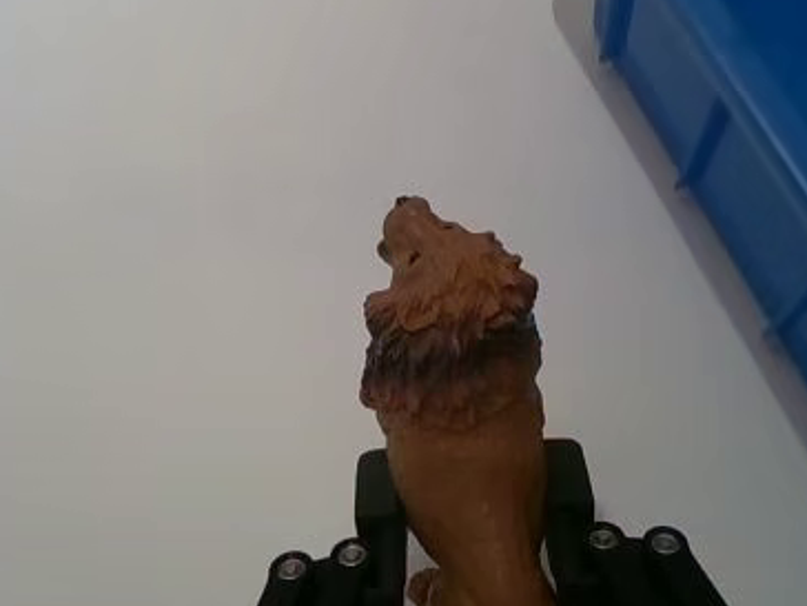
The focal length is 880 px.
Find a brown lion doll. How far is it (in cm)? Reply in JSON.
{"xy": [453, 354], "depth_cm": 14.9}
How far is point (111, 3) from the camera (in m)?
0.27
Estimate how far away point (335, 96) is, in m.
0.26
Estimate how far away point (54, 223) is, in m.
0.24
